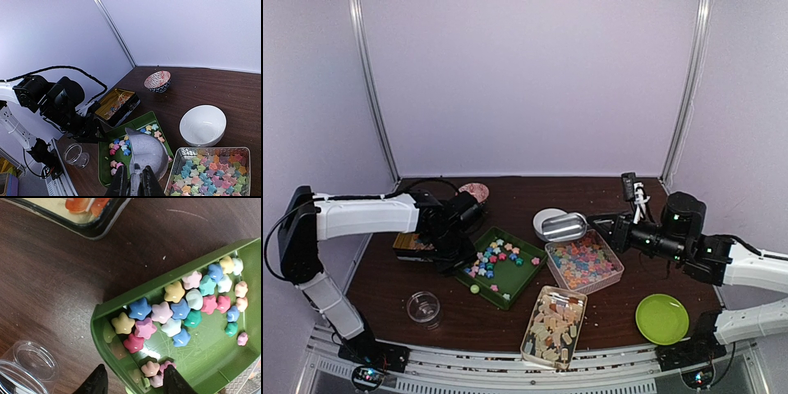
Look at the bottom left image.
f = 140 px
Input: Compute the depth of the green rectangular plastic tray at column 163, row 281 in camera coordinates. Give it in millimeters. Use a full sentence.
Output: From the lens, the green rectangular plastic tray at column 163, row 281 is about 106 millimeters away.
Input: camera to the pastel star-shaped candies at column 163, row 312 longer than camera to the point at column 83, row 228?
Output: yep
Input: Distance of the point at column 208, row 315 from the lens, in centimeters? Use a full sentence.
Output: From where the picture was taken, the point at column 208, row 315 is about 16.0 centimeters away.
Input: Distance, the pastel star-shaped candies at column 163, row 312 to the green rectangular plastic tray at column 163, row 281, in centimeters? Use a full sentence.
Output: The pastel star-shaped candies at column 163, row 312 and the green rectangular plastic tray at column 163, row 281 sit about 4.0 centimeters from each other.
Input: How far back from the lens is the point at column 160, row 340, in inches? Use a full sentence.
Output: The point at column 160, row 340 has a depth from the camera of 6.1 inches.
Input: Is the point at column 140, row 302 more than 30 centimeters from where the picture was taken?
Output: nope
